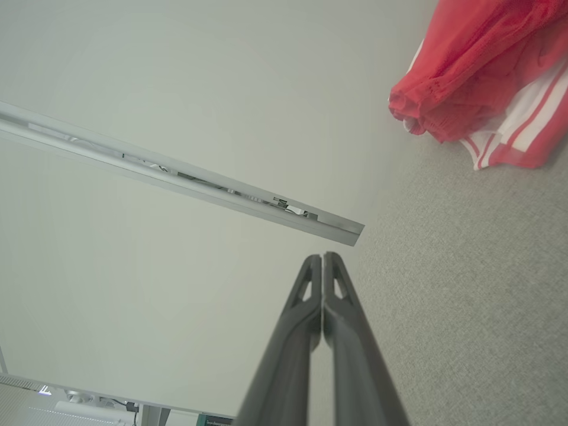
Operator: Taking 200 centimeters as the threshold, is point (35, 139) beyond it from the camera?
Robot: nope
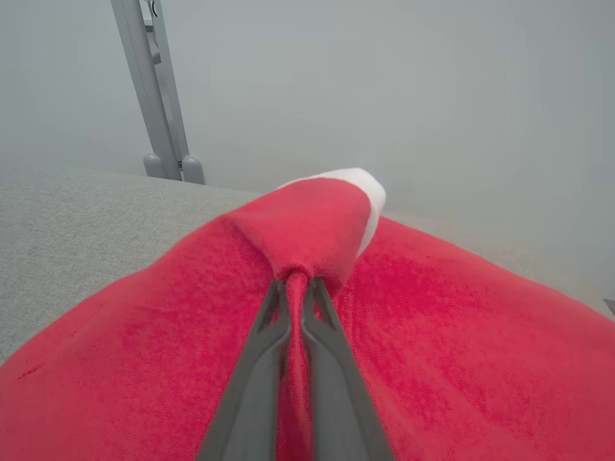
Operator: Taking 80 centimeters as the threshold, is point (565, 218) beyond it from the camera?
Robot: nope
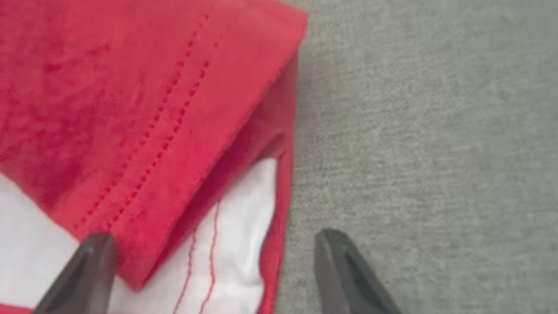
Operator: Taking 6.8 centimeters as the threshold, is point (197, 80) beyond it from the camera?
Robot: yep
